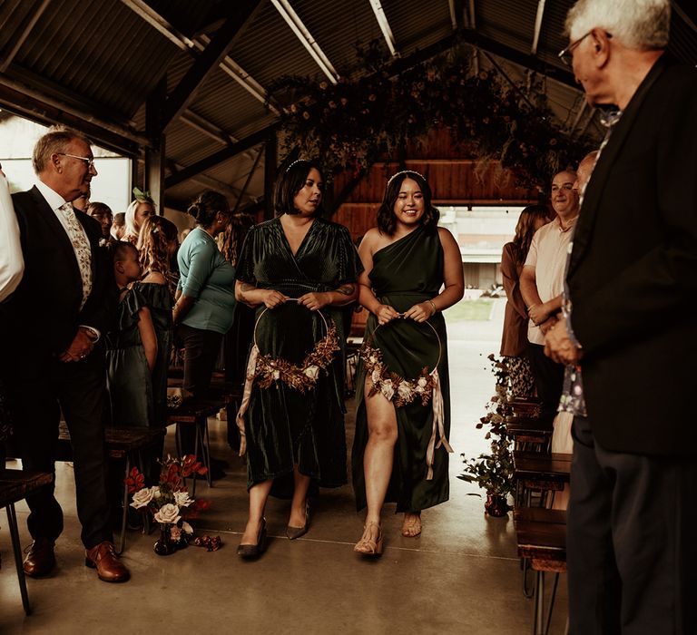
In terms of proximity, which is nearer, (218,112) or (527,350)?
(527,350)

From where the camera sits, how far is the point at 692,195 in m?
1.42

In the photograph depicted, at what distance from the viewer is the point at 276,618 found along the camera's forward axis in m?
2.75

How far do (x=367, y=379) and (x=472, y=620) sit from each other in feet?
4.13

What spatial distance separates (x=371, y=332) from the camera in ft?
12.1

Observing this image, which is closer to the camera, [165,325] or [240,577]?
[240,577]

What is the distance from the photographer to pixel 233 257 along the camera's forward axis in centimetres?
566

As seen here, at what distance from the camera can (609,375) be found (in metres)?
1.54

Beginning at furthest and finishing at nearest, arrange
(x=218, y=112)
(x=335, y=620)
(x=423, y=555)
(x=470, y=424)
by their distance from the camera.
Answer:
(x=218, y=112) → (x=470, y=424) → (x=423, y=555) → (x=335, y=620)

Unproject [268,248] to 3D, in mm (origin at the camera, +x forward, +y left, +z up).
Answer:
(3568, 379, 328)

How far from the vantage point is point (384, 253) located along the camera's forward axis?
3.68 meters

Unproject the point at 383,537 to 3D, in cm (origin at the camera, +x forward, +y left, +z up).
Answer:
(370, -17, -108)

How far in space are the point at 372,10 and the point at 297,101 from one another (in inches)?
187

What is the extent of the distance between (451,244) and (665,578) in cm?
238

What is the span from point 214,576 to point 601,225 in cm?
228

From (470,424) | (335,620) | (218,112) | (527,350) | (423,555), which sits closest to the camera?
(335,620)

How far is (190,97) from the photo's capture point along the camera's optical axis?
23.4 feet

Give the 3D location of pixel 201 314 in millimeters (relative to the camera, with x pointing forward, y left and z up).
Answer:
(4730, 917, 20)

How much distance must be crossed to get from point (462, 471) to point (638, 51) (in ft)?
13.3

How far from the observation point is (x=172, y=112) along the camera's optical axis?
23.8 ft

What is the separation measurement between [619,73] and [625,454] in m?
0.80

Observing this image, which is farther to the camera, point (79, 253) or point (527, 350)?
point (527, 350)

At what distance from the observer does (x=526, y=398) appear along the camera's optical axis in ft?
14.7
